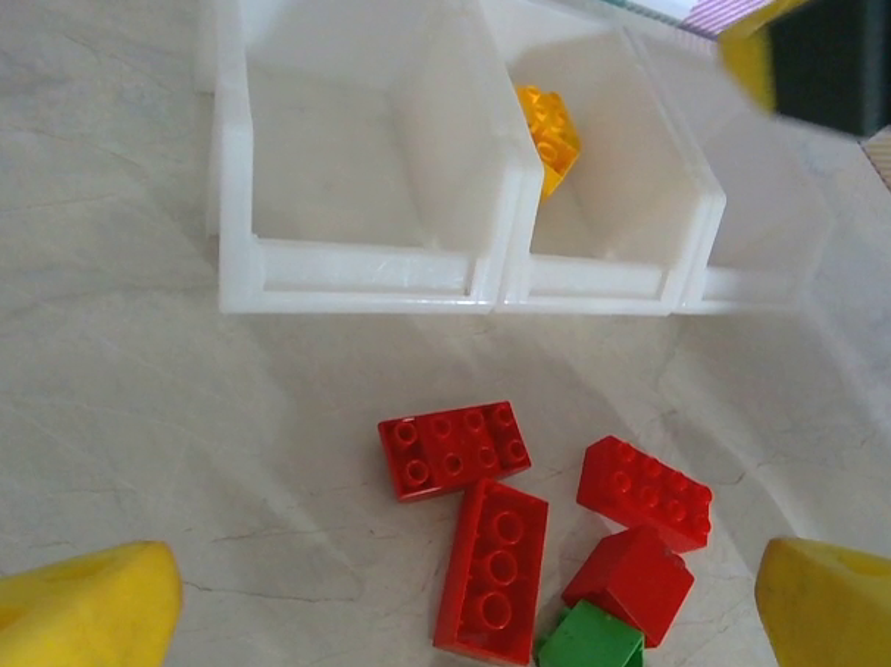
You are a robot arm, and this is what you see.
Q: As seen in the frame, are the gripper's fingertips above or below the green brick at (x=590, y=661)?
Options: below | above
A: above
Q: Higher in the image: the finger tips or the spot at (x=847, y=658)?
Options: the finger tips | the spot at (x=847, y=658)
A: the finger tips
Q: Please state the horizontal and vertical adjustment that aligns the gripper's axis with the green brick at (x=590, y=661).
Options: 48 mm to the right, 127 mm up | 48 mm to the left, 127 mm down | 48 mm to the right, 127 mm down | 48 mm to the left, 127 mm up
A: 48 mm to the right, 127 mm down
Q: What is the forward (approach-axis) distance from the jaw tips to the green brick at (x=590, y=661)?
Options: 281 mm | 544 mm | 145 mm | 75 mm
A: 75 mm
